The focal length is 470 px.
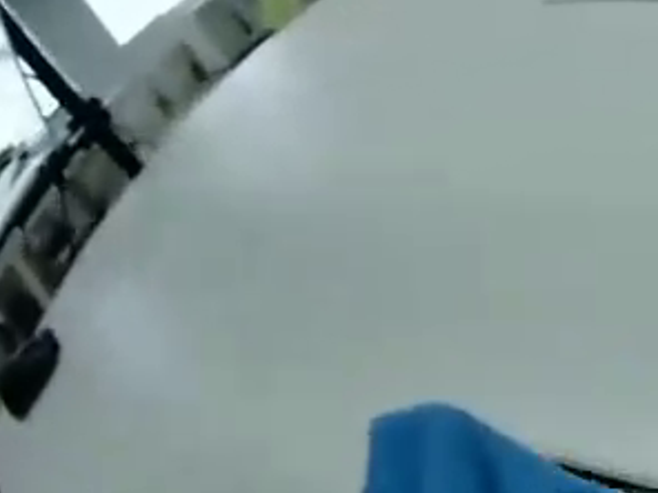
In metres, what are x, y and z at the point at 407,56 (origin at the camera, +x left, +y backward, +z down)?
(-0.059, -0.379, -0.166)

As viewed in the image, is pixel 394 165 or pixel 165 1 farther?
pixel 165 1

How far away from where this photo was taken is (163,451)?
22.2 centimetres

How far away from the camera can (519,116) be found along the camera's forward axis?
0.802 feet

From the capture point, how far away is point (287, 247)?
272mm

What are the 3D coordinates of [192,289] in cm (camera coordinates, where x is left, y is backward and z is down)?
(9.2, -30.4, 2.5)

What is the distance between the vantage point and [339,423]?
0.174m

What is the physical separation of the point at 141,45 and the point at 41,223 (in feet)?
6.855

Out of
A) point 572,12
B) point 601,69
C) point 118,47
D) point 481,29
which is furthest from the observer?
point 118,47

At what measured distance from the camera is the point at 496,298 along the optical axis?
173 millimetres

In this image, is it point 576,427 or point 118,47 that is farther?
point 118,47

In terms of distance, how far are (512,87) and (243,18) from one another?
4789 millimetres

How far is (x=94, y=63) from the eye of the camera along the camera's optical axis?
4.060 meters

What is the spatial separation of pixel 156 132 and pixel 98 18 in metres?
1.444

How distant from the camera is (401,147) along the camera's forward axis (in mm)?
280

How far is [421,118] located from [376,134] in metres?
0.031

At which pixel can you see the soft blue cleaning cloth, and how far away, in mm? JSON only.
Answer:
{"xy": [472, 491], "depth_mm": 98}

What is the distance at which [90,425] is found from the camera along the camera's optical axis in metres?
0.283
